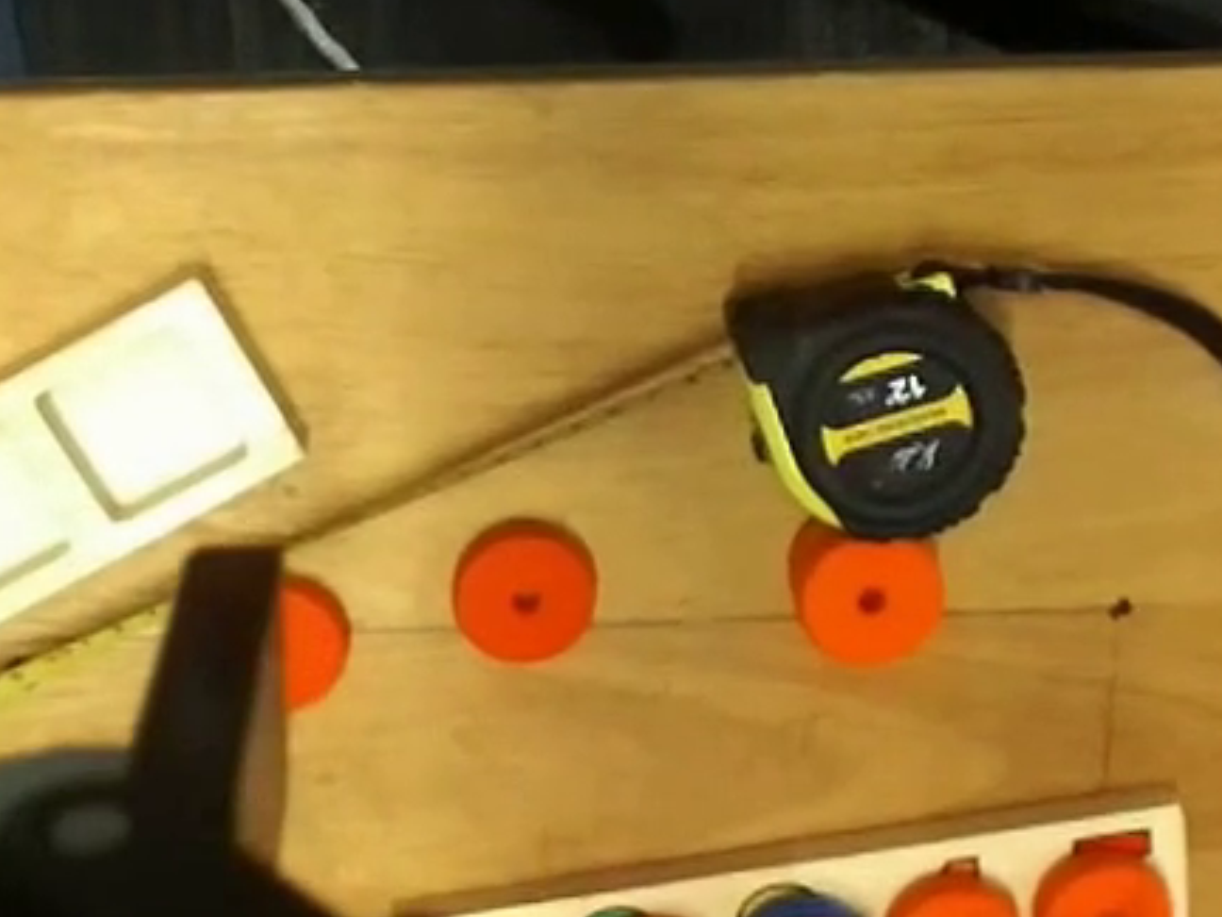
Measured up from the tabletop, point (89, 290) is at 0 mm.
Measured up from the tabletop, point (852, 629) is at 20 mm.
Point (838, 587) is 20 mm above the tabletop.
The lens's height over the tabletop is 489 mm.
